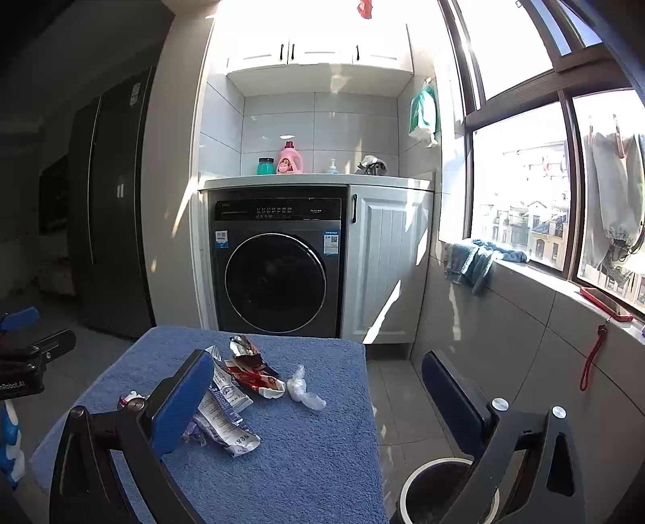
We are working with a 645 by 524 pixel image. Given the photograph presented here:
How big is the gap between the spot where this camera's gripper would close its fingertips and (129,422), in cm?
9.9

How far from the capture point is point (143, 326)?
124.9cm

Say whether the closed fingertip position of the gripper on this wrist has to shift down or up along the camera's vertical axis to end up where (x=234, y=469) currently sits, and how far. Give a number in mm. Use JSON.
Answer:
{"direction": "down", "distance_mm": 230}

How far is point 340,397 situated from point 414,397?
2.615ft

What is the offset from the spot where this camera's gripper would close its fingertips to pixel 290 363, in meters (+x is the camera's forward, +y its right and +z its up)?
(0.395, -0.061, -0.145)

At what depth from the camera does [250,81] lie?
1.20m

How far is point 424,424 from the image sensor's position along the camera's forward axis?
845mm

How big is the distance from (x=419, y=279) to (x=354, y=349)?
28.75 inches

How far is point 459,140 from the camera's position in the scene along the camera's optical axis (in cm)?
86.4

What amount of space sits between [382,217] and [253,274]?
0.65 meters

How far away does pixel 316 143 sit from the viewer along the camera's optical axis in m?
1.53

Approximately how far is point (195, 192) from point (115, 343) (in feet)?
3.95

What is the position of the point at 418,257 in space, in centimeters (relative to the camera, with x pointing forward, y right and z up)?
(112.4, 48.5, 11.3)

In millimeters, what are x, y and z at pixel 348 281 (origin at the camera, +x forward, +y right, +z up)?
(1168, 142, -2)

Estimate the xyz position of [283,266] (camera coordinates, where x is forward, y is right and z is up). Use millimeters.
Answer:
(1106, -154, 65)

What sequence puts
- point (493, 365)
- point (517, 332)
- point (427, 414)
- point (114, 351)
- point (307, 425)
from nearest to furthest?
point (307, 425) → point (517, 332) → point (493, 365) → point (427, 414) → point (114, 351)

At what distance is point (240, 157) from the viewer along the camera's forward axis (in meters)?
1.57

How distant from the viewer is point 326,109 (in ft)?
4.78

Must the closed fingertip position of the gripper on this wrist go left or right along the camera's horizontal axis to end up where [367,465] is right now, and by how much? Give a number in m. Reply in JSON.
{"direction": "right", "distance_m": 0.069}

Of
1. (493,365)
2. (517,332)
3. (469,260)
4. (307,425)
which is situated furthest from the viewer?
(469,260)

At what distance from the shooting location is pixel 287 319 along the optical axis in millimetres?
1180

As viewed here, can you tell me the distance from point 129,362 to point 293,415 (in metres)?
0.42

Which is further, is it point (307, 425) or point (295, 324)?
point (295, 324)

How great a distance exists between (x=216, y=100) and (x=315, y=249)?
1.03 metres

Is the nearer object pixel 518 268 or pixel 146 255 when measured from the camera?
pixel 518 268

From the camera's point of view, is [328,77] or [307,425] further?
[328,77]

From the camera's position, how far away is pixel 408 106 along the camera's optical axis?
1.21 meters
